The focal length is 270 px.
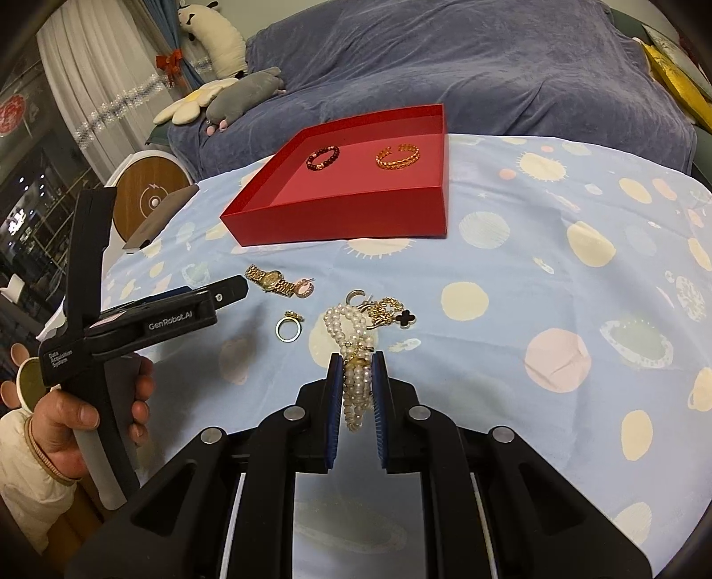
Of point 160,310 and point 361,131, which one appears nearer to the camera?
point 160,310

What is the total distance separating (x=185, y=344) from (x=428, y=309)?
0.233 m

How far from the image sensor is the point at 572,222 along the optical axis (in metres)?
0.179

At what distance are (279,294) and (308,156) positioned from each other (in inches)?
10.99

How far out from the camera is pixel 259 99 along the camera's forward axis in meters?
1.016

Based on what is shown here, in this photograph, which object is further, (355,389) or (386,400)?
(355,389)

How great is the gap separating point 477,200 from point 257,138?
3.162ft

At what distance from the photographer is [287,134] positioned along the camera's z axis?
0.856 m

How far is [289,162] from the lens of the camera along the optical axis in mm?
384

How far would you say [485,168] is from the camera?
0.265 metres

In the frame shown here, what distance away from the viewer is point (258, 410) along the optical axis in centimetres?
17.3

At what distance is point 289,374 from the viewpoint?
18.6 centimetres

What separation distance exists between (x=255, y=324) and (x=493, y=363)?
188 millimetres

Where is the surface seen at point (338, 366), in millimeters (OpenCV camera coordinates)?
(-7, 33, 112)

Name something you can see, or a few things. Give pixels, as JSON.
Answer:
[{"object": "pearl bracelet", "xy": [351, 338]}, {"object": "ring", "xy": [289, 327]}]

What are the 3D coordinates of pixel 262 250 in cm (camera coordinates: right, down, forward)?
(-10.3, -4.2, 28.9)

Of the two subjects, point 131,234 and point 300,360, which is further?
point 131,234

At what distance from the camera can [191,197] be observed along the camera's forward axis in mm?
525
